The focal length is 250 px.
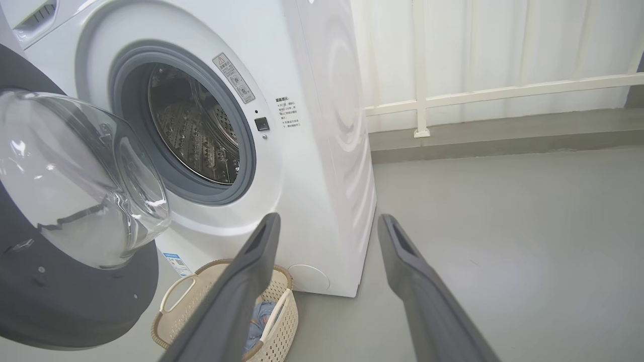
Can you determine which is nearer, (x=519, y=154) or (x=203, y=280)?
(x=203, y=280)

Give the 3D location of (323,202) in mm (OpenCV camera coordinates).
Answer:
(5, 2, 466)

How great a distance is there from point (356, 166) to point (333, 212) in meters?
0.222

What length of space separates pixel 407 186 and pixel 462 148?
32.4 centimetres

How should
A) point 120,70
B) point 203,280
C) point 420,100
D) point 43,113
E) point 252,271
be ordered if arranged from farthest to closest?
point 420,100
point 203,280
point 120,70
point 43,113
point 252,271

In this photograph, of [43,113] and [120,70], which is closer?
[43,113]

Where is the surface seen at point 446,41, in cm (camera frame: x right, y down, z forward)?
(53.6, -68.2, 103.2)

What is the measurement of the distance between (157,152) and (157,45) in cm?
28.0

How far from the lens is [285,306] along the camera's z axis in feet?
1.697

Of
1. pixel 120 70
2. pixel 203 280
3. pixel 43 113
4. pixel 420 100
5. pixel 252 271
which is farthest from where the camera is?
pixel 420 100

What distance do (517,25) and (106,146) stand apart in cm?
136.9

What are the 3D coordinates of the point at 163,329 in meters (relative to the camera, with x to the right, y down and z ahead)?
(-0.356, 0.290, 0.551)

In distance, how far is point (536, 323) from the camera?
1.606ft

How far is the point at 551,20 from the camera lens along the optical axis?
2.848 feet

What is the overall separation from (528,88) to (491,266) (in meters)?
0.873

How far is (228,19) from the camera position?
0.334 metres

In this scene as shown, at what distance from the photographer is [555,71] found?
0.953 metres

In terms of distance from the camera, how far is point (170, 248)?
29.15 inches

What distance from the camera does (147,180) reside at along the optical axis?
16.54 inches

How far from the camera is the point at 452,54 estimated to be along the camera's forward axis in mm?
1052

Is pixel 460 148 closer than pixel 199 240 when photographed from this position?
No

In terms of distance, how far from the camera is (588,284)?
521 millimetres

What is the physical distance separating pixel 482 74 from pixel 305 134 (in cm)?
107.8
